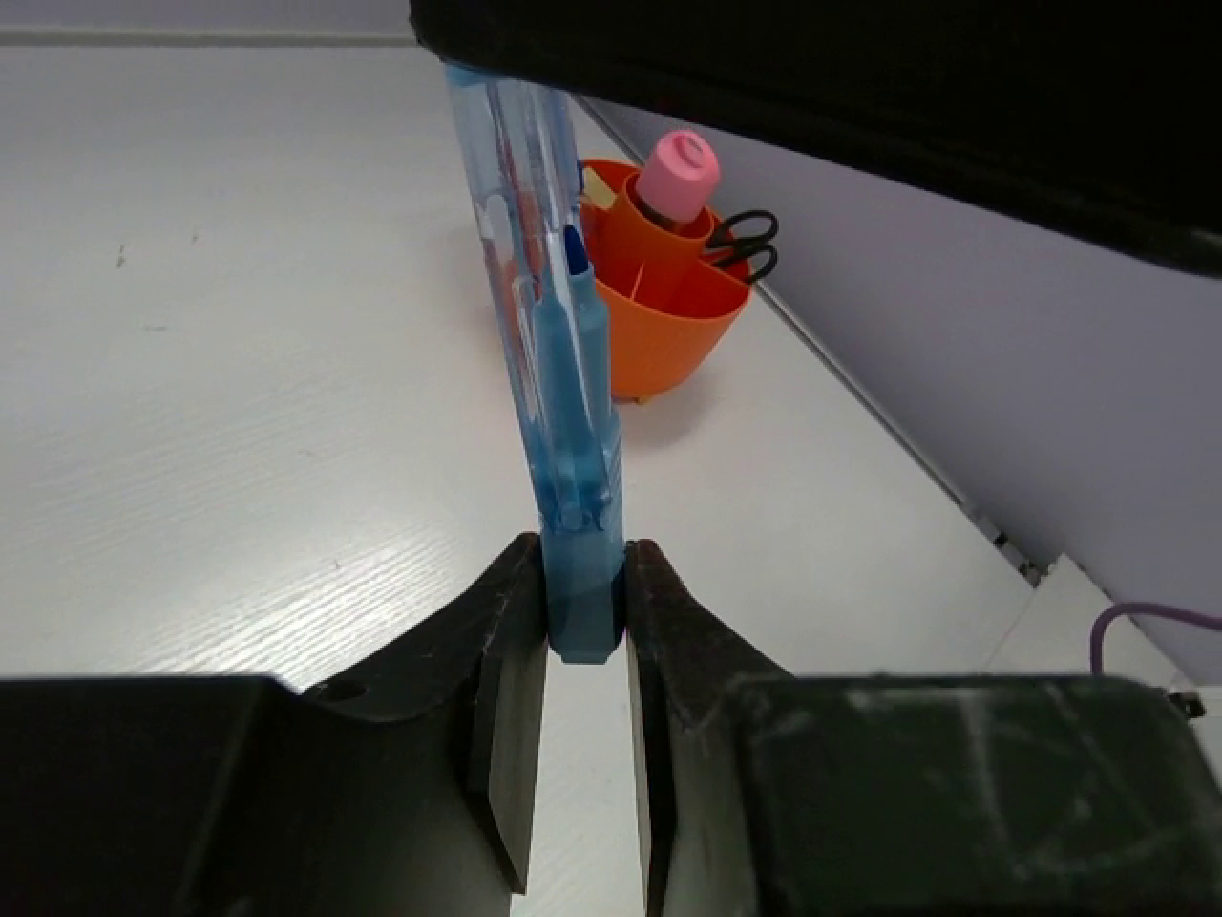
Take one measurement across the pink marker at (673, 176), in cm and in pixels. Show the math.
Actual size ≈ 4.1 cm
Opposite edges: (648, 162), (709, 197)
Size in pixels = √((709 − 648)² + (197 − 162)²) = 70 px
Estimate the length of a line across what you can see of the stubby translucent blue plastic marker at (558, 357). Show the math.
Actual size ≈ 1.4 cm
Opposite edges: (508, 367), (607, 349)
Size in pixels = √((607 − 508)² + (367 − 349)²) = 101 px
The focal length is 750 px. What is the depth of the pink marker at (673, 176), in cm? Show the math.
Distance from the camera = focal length × actual size / size in pixels = 750 × 4.1 / 70 = 43.9 cm
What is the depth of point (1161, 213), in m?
0.065
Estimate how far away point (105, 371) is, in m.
0.370
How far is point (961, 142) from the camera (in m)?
0.069
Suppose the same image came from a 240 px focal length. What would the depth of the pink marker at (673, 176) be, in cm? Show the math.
Distance from the camera = focal length × actual size / size in pixels = 240 × 4.1 / 70 = 14.1 cm
